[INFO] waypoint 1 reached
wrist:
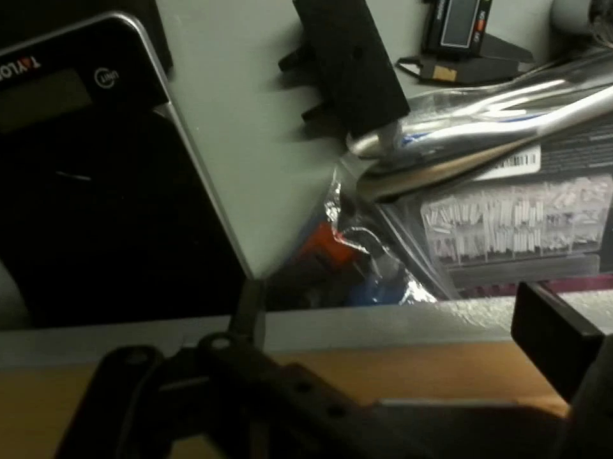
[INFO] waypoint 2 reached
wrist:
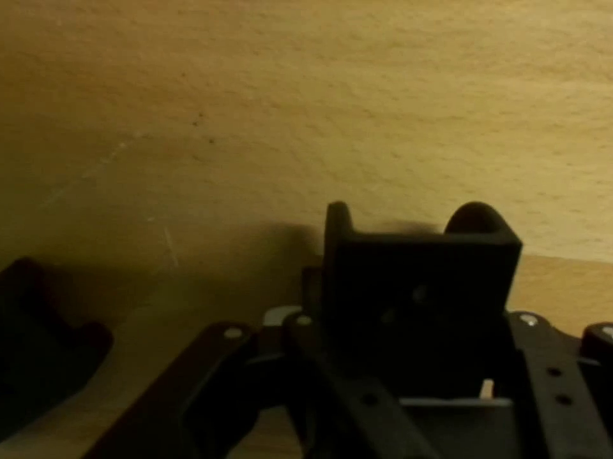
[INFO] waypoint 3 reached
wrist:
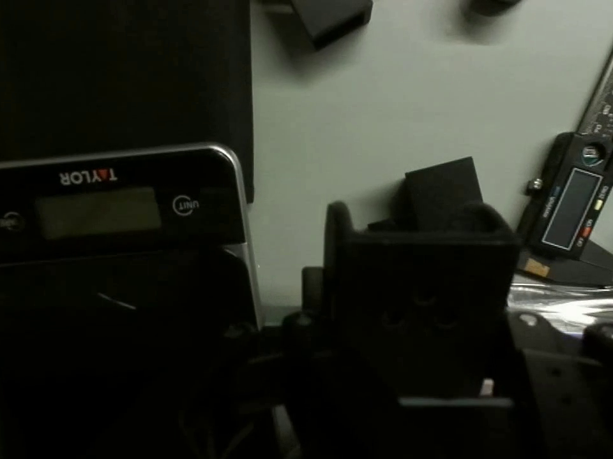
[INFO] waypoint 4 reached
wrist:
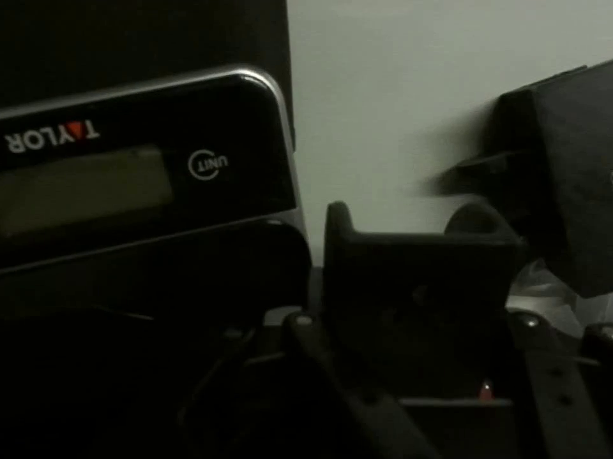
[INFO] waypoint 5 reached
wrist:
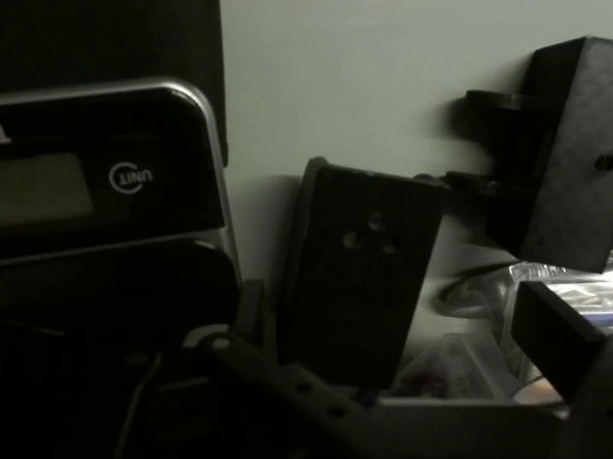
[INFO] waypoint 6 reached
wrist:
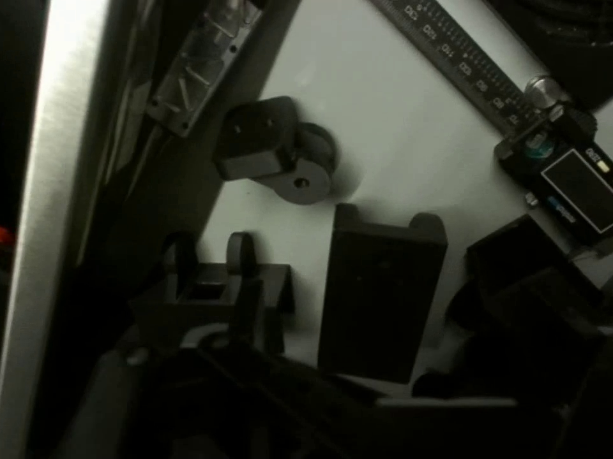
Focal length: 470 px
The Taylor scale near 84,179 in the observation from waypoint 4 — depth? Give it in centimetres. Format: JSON {"estimate_cm": 15.7}
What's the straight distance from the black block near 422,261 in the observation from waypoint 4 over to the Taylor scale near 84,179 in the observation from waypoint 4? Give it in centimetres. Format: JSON {"estimate_cm": 11.4}
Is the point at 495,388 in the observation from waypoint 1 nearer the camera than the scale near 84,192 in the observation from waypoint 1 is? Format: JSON {"estimate": true}
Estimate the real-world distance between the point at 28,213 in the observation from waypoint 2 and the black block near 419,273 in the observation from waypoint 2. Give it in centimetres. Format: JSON {"estimate_cm": 14.8}
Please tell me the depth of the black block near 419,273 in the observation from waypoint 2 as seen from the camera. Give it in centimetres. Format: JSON {"estimate_cm": 11.8}
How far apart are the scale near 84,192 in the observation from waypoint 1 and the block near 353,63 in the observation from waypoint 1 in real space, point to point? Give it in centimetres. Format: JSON {"estimate_cm": 17.4}
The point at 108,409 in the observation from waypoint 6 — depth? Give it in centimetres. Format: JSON {"estimate_cm": 9.0}
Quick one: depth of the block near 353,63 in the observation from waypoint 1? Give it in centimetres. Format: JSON {"estimate_cm": 23.8}
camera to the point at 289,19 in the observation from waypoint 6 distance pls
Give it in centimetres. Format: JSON {"estimate_cm": 18.8}
